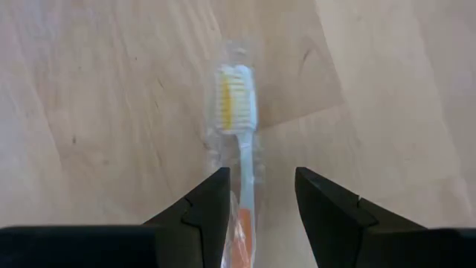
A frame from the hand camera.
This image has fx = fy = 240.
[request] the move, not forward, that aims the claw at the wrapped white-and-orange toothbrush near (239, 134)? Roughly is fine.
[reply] Left by 10 mm, up by 14 mm.
